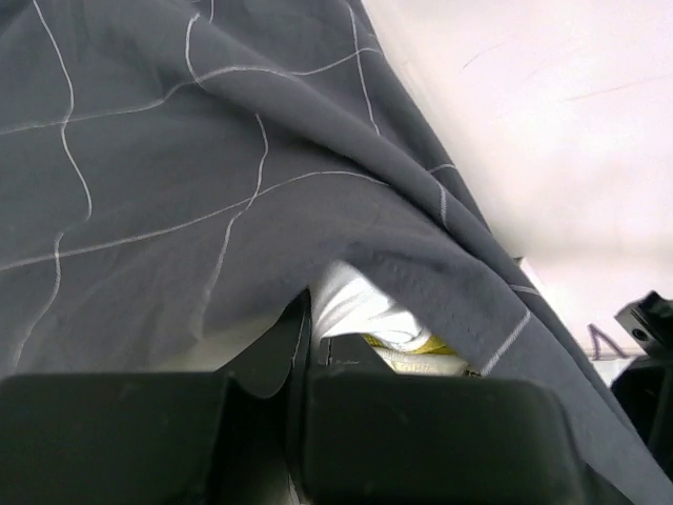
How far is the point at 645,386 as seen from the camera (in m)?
0.16

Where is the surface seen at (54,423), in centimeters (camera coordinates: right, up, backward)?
(-2.2, -1.3, -3.2)

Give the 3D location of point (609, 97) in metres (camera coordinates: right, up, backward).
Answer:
(0.390, 0.227, -0.583)

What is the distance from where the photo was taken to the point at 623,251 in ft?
2.36

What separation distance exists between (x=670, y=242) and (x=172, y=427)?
2.779 ft

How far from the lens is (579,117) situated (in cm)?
62.0

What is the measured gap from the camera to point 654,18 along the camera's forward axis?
1.666ft

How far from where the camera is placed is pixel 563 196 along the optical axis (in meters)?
0.71

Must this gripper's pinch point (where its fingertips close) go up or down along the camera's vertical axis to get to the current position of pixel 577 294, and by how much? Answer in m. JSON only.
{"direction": "down", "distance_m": 0.059}

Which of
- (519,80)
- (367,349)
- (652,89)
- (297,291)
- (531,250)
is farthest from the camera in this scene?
(531,250)

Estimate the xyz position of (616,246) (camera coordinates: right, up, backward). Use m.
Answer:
(0.493, 0.017, -0.719)

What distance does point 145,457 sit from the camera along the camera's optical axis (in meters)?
0.03

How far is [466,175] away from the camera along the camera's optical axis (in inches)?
30.88

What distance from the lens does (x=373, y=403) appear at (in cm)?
3.3

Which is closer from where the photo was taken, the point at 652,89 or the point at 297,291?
the point at 297,291

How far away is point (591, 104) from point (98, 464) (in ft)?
2.40

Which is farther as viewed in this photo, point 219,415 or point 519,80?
point 519,80

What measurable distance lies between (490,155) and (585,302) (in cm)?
37.0

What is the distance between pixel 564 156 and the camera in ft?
2.19

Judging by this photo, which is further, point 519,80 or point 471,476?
point 519,80

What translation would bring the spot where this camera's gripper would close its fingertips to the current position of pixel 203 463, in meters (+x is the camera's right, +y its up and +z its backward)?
(-0.005, -0.001, 0.115)

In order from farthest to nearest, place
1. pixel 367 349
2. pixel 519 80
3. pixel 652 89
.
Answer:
pixel 519 80
pixel 652 89
pixel 367 349

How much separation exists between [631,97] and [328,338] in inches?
26.43

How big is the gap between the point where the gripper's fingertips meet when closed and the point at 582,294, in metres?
0.84

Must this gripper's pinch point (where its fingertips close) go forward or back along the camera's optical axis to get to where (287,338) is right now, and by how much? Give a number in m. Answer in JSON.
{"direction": "back", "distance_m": 0.050}

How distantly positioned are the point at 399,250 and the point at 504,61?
620mm

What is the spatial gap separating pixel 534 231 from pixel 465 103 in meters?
0.28
